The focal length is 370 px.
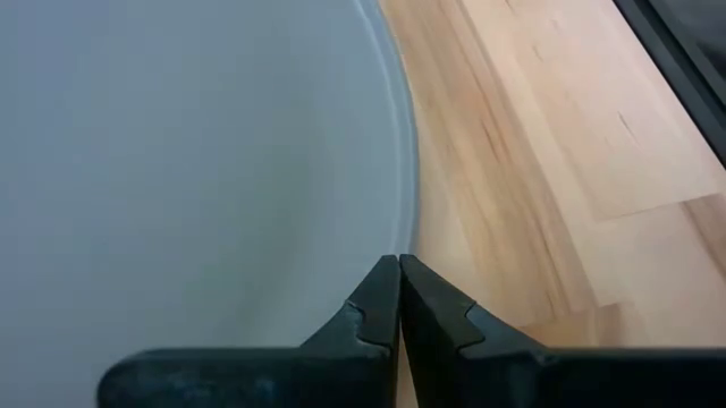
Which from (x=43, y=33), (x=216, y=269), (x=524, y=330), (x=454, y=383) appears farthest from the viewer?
(x=43, y=33)

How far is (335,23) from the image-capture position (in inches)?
5.72

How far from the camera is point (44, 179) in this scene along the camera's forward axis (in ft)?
0.449

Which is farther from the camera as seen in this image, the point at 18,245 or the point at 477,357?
the point at 18,245

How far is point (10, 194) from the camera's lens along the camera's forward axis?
0.441 feet

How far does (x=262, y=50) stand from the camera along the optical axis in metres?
0.148

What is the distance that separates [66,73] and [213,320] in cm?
11.9

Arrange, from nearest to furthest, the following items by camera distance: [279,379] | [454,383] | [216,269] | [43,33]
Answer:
[279,379] < [454,383] < [216,269] < [43,33]

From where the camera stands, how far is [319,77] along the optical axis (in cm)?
14.3

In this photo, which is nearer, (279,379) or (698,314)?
(279,379)

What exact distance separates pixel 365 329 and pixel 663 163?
0.126 metres

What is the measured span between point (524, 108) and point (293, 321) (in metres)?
0.111

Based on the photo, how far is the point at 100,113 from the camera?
0.144 m

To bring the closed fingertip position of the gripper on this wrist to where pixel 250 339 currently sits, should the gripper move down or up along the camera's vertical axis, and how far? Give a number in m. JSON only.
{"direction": "down", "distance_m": 0.024}

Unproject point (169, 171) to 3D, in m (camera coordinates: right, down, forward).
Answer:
(-0.074, -0.013, 0.138)

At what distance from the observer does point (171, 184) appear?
13.7cm

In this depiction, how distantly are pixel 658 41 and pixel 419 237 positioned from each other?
0.414 feet

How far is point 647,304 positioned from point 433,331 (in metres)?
0.082

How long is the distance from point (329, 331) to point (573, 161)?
0.108 meters

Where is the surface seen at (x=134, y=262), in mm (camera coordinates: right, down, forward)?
(-82, 19, 129)

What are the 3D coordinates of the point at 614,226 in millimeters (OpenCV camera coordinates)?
(80, 6, 118)

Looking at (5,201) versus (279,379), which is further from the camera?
(5,201)

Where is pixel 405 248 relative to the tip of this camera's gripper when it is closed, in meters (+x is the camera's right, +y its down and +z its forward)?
(0.002, -0.006, 0.008)

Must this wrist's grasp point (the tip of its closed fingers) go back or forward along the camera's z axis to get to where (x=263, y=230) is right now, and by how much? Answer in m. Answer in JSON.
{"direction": "forward", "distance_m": 0.021}

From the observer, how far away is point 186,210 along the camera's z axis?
134 mm

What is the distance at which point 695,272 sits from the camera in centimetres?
11.3

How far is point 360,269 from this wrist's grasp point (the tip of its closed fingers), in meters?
0.015
